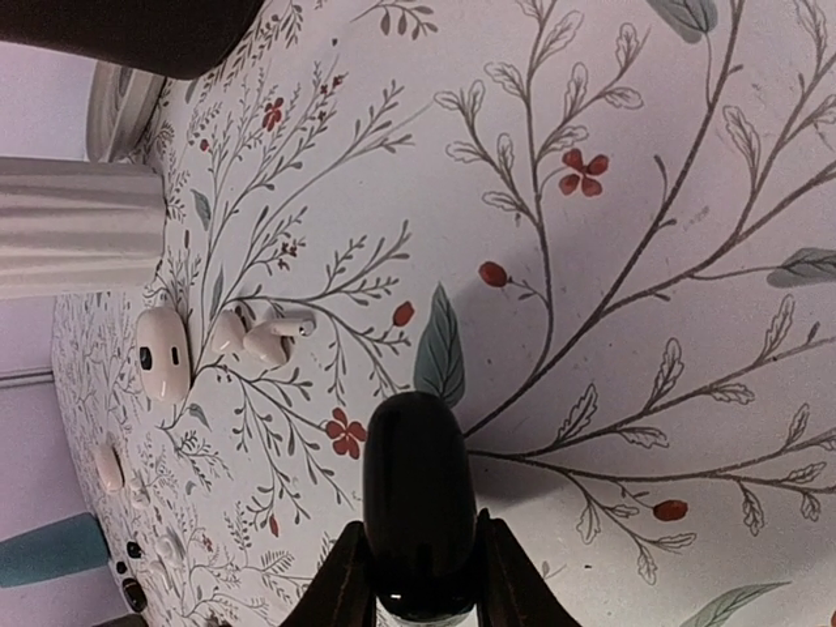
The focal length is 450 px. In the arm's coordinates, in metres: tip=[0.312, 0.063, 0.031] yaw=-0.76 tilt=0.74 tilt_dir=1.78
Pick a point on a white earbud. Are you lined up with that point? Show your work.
White earbud: pixel (227, 336)
Going straight down, the gripper lands at: (425, 538)
Offset right in the image: about -0.109 m
Offset up in the image: about 0.040 m
Image right, in the arm's axes = (cos(yaw), sin(yaw)) = (cos(-0.76), sin(-0.76)) = (0.725, -0.689)
Image up, in the arm's axes = (-sin(yaw), cos(yaw)) = (0.689, 0.725)
Move = offset right * image right + offset up * image up = -0.109 * (0.725, -0.689) + 0.040 * (0.689, 0.725) = (-0.051, 0.104) m
Goal = tip + move = (0.312, 0.063) + (-0.051, 0.104) = (0.261, 0.167) m
Distance to move = sqrt((-0.051)^2 + 0.104^2) = 0.116 m
Lined up (within 0.02 m)? 0.116 >= 0.02, so no
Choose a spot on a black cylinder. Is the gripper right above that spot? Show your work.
Black cylinder: pixel (419, 503)
Going straight down, the gripper lands at: (425, 538)
Offset right in the image: about 0.006 m
Offset up in the image: about 0.015 m
Image right, in the arm's axes = (cos(yaw), sin(yaw)) = (cos(-0.76), sin(-0.76)) = (0.725, -0.689)
Image up, in the arm's axes = (-sin(yaw), cos(yaw)) = (0.689, 0.725)
Move = offset right * image right + offset up * image up = 0.006 * (0.725, -0.689) + 0.015 * (0.689, 0.725) = (0.015, 0.007) m
Goal = tip + move = (0.312, 0.063) + (0.015, 0.007) = (0.327, 0.070) m
Distance to move = sqrt(0.015^2 + 0.007^2) = 0.017 m
Lined up (within 0.02 m)? 0.017 < 0.02, so yes
